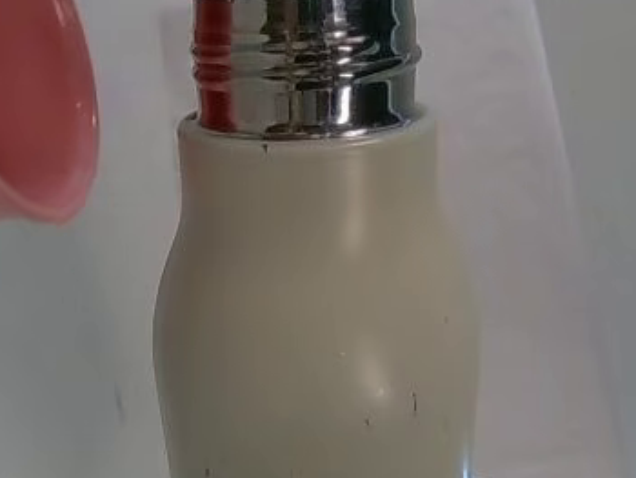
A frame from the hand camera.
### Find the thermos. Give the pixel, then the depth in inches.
(317, 377), 5 in

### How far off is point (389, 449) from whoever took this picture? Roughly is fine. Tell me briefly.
Point (389, 449) sits about 5 in away.

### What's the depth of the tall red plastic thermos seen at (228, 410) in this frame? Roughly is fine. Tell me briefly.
I can't spot any tall red plastic thermos.

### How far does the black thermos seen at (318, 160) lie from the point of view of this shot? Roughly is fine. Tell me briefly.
No black thermos in view, so I can't say.

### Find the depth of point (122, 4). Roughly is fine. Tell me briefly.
I'd estimate 19 in.

